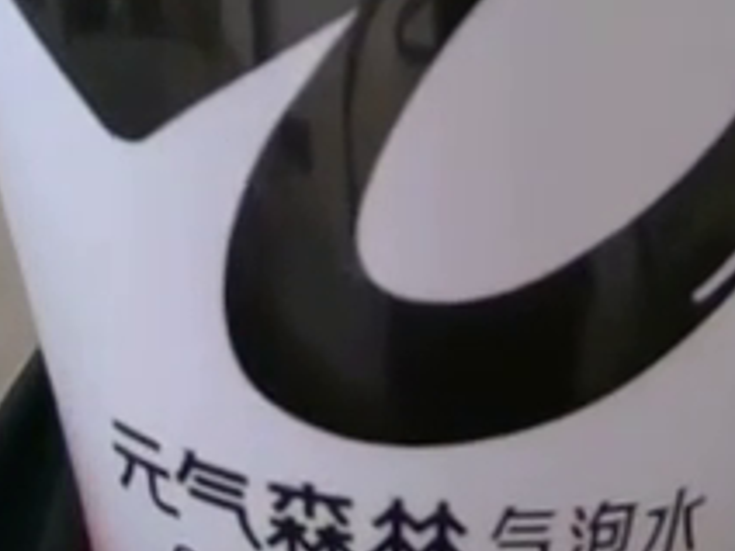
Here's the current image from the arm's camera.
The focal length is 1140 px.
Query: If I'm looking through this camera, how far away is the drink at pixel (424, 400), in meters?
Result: 0.062 m
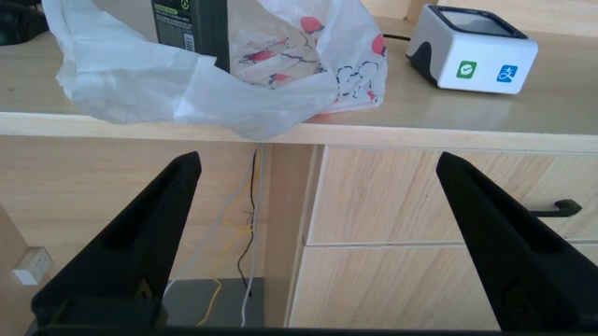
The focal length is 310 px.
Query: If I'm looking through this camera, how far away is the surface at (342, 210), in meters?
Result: 0.312 m
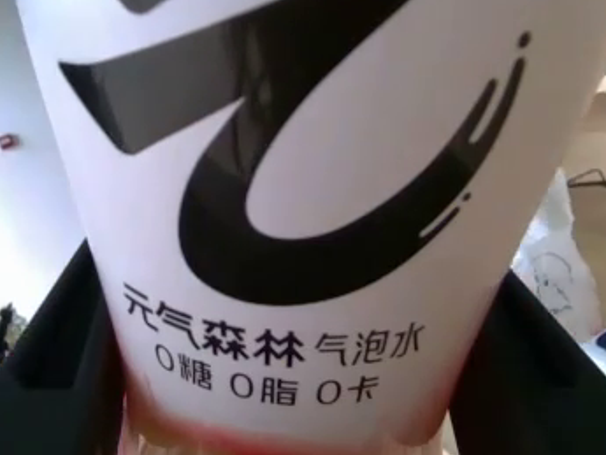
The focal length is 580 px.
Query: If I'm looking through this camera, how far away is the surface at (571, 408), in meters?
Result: 0.080 m
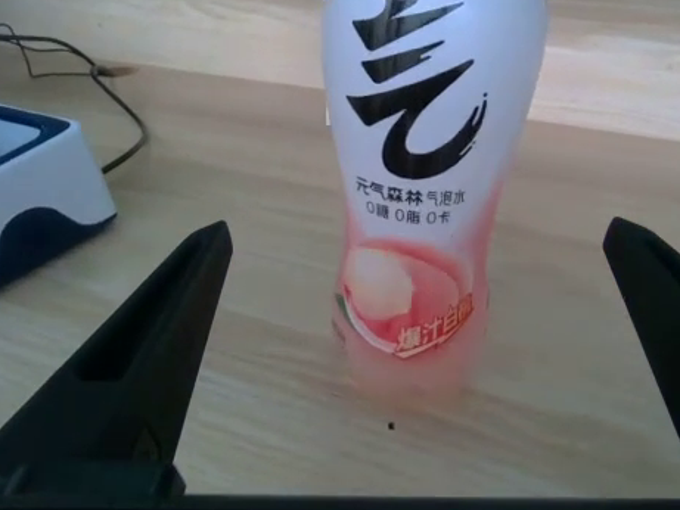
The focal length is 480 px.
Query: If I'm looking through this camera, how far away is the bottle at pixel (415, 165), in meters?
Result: 0.137 m
